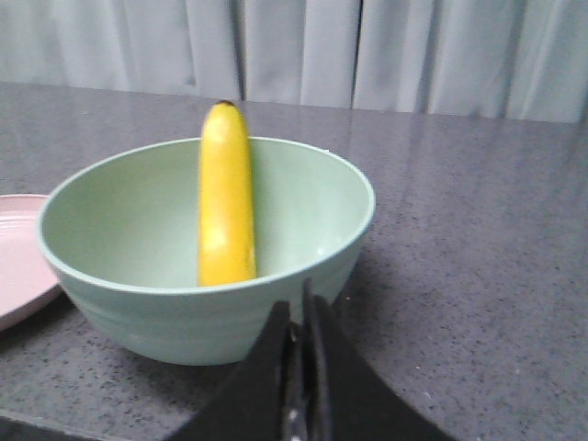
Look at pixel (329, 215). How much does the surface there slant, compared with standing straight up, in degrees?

20

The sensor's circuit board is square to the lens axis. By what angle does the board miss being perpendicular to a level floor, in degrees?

30

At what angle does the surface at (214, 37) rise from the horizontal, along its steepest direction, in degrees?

87

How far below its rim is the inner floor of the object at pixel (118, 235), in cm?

8.4

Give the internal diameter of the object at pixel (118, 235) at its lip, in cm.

19.0

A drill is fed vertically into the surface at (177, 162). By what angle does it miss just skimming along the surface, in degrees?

11

